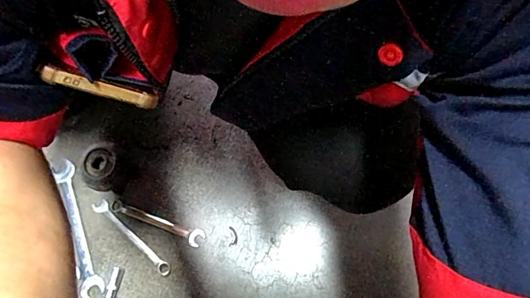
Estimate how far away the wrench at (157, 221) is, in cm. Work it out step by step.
Edge pixels: (112, 201), (202, 240)
True span across the view: about 17.1 cm
Span in the image = sqrt((202 - 112)^2 + (240 - 201)^2) = 98 px
Focal length: about 430 px
Distance from the camera = focal length * true span / span in the image = 430 * 17.1 / 98 = 75.0 cm
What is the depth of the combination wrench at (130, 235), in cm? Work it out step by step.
Edge pixels: (95, 201), (170, 272)
True span across the view: about 17.9 cm
Span in the image = sqrt((170 - 95)^2 + (272 - 201)^2) = 103 px
Distance from the camera = focal length * true span / span in the image = 430 * 17.9 / 103 = 74.7 cm
